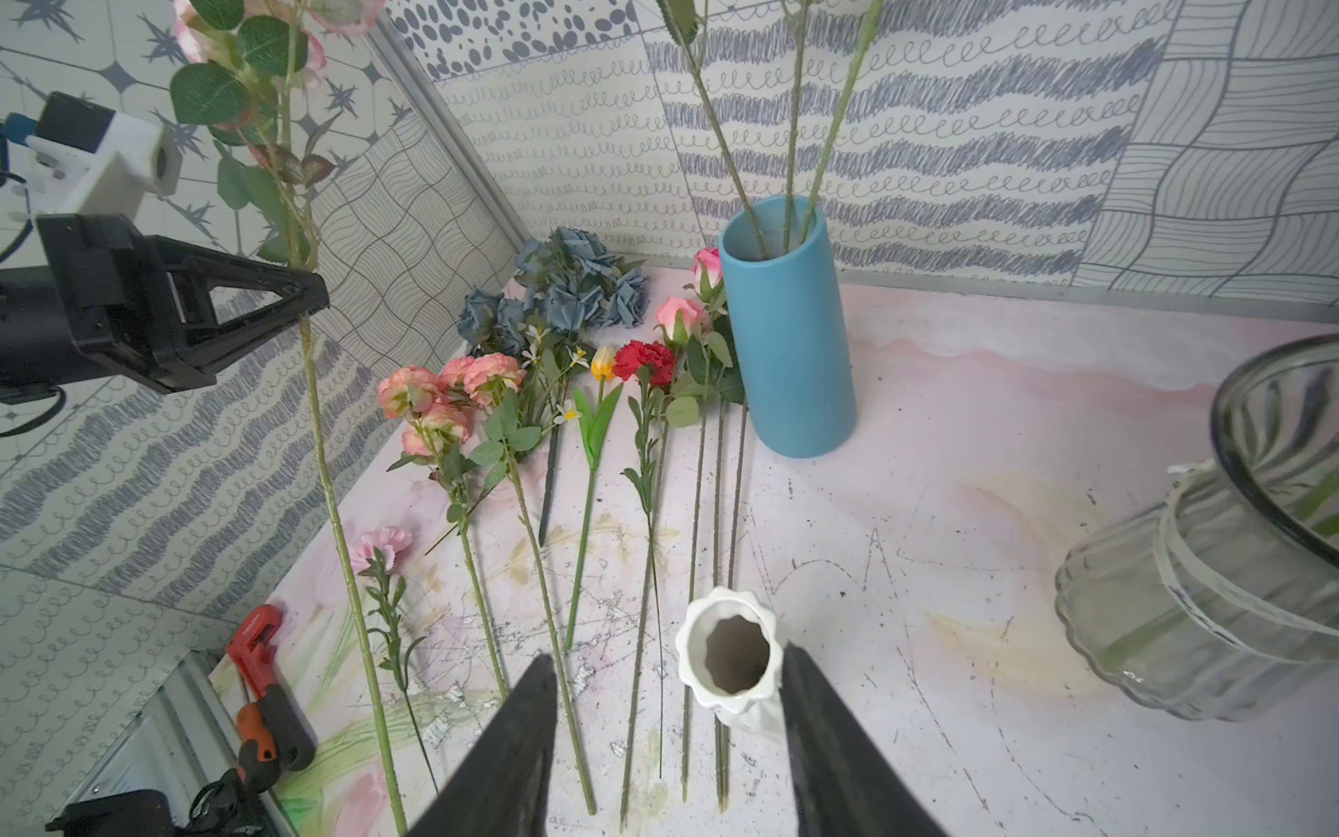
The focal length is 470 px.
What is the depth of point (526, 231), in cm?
85.8
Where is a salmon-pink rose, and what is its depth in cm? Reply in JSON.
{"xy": [453, 376], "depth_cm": 61.3}
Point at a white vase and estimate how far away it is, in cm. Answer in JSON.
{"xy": [732, 635], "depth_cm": 24.2}
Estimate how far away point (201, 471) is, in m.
0.572
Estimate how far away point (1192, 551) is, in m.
0.207
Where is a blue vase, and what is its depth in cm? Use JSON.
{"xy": [788, 321], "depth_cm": 32.2}
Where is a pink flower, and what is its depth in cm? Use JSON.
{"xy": [495, 373], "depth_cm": 59.1}
